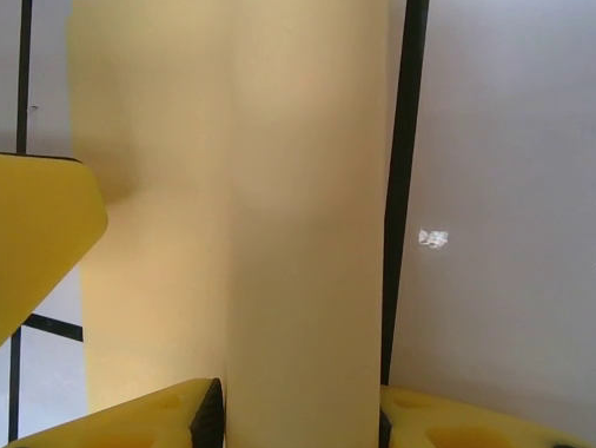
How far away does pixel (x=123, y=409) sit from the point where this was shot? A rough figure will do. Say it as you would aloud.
seven centimetres
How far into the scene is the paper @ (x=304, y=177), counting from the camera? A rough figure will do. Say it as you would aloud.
six centimetres
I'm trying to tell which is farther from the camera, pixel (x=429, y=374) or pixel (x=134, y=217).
pixel (x=134, y=217)
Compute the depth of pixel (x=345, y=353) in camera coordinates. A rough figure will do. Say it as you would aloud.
seven centimetres
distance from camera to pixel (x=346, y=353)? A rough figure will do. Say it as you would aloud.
seven centimetres
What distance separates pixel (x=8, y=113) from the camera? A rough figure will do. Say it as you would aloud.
eleven centimetres
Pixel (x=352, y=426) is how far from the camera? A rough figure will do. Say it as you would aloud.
seven centimetres
